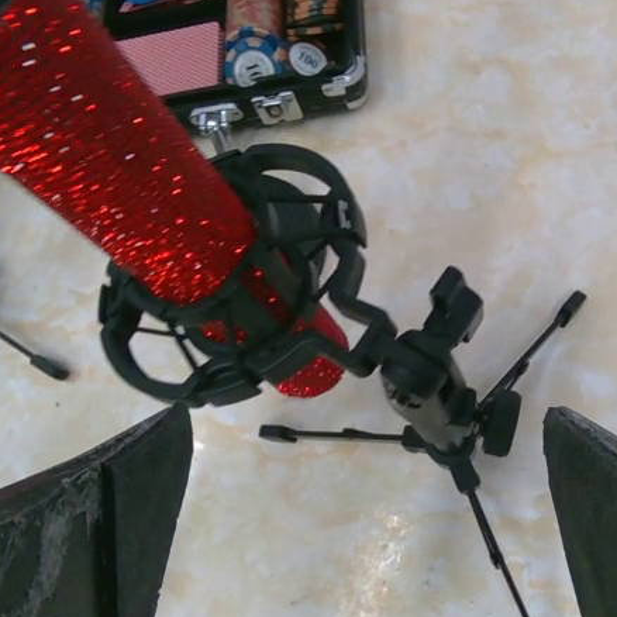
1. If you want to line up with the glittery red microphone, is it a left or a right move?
Easy: left.
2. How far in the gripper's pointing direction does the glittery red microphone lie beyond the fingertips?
32 millimetres from the fingertips.
